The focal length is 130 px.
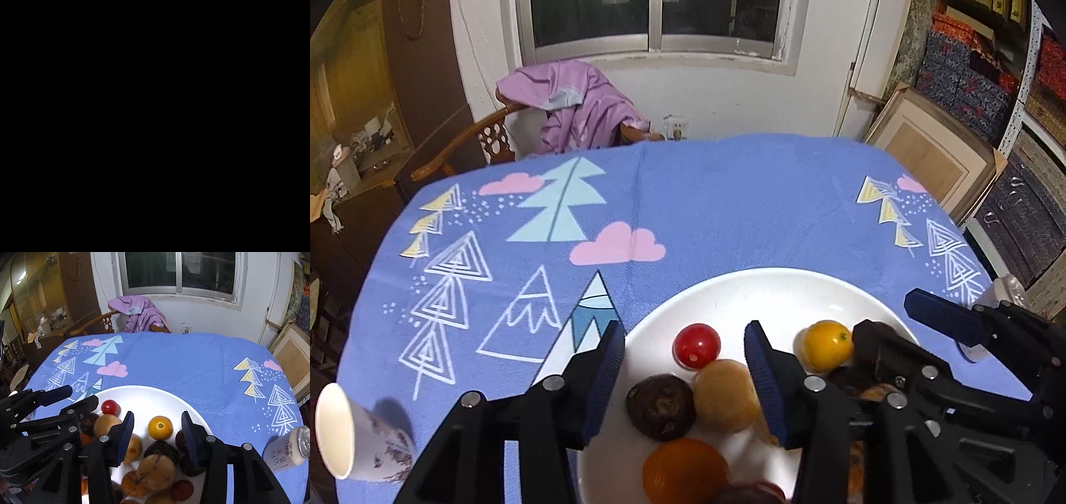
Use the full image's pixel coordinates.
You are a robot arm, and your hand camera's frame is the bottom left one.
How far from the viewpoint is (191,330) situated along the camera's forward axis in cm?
114.6

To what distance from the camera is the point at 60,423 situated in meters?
0.080

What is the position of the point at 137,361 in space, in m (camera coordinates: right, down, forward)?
(-0.043, -0.040, 0.316)

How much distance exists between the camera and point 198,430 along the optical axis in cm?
8.2

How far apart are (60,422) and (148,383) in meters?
0.202

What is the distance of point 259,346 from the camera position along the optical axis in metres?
0.326

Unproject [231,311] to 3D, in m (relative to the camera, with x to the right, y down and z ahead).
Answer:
(0.675, -0.603, 0.894)

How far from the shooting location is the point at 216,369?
0.282 metres

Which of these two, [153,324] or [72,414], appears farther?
[153,324]

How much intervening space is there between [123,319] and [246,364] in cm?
120.5

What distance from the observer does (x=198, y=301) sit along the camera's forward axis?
3.100 ft

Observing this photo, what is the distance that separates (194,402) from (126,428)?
16.9 centimetres

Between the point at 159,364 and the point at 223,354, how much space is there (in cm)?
18.2

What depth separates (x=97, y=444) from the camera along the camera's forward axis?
2.60 inches

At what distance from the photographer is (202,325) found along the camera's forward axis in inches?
42.49

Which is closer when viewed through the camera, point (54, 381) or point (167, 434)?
point (167, 434)

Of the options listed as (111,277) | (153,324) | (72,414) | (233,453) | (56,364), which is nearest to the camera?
(233,453)
